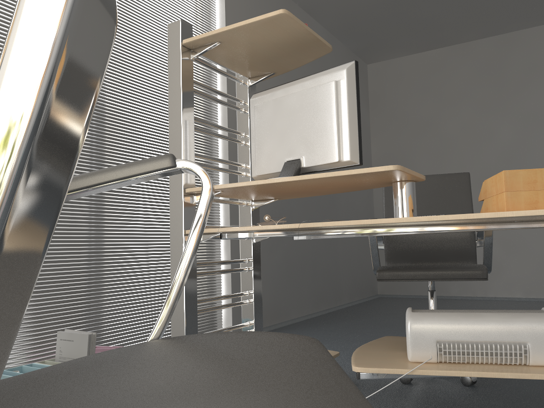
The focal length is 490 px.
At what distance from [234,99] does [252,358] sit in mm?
1924

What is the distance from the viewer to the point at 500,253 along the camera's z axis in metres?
5.46

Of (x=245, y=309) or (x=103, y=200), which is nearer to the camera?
(x=245, y=309)

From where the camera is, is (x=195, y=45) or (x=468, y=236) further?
(x=468, y=236)

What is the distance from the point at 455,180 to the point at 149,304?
6.31 feet

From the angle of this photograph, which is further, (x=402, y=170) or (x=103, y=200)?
(x=103, y=200)

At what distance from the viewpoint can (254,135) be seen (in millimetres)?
2014

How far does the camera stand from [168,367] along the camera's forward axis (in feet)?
1.50

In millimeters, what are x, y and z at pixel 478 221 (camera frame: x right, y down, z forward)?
(630, 54, 1500)

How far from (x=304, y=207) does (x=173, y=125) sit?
2.79m

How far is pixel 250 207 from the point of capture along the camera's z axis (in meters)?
2.29

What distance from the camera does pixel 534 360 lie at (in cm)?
143

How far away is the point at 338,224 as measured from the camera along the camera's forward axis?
5.07ft

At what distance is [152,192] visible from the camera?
3039 millimetres

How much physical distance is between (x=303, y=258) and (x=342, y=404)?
4.19 meters

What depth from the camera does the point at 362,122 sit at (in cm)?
612

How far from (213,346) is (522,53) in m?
5.98

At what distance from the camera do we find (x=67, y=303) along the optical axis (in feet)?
8.16

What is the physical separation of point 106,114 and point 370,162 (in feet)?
13.5

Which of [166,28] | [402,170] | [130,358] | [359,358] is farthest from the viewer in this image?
[166,28]

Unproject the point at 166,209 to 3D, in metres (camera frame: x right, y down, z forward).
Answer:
(-0.67, 0.04, 3.13)

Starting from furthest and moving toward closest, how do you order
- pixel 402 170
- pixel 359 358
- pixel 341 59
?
1. pixel 341 59
2. pixel 359 358
3. pixel 402 170

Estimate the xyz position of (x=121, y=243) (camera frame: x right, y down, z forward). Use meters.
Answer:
(-0.86, 0.22, 2.81)
